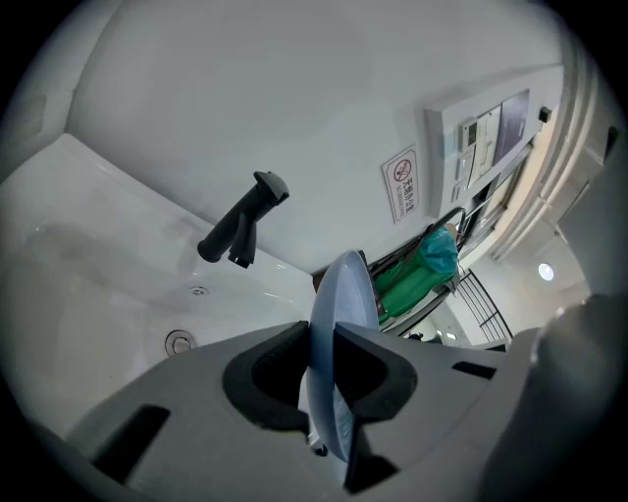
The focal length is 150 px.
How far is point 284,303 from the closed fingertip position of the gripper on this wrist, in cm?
27.3

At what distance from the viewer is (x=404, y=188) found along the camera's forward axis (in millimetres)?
390

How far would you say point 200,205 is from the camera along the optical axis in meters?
0.25

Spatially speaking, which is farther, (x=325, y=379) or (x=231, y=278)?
(x=231, y=278)

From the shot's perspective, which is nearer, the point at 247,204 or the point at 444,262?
the point at 247,204

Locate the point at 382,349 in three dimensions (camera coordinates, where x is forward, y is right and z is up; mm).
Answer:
(60, 33, -49)

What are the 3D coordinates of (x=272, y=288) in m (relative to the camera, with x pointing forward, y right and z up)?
(0.341, -0.098, -0.094)

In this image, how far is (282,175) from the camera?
0.876 ft

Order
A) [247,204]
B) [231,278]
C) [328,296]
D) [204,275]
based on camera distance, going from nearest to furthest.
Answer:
[328,296] < [247,204] < [204,275] < [231,278]

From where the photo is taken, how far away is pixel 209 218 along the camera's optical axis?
0.907ft

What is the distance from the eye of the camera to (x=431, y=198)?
44.8cm

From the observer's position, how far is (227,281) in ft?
0.81

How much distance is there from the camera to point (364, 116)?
21.9 cm

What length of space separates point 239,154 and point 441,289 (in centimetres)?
89.0

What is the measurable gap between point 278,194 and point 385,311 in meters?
0.73

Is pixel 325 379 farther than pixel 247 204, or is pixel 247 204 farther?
pixel 247 204

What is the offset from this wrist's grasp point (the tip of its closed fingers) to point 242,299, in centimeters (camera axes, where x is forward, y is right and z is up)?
(16.7, -15.1, -4.9)

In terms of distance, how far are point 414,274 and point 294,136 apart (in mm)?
752

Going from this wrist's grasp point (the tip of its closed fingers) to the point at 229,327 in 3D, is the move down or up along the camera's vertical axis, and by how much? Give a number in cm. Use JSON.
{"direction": "down", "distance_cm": 12.6}

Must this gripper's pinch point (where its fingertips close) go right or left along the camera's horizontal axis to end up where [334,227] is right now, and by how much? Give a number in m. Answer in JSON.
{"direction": "right", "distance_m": 0.051}

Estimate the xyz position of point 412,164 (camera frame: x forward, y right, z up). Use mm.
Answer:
(331, 273, 235)

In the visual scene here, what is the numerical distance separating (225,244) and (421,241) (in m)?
0.68

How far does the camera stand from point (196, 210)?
0.832 feet

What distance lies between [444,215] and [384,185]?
0.41 metres

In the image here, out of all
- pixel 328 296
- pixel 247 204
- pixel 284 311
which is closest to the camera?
pixel 328 296

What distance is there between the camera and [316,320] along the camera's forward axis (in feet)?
0.32

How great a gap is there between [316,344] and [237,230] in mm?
144
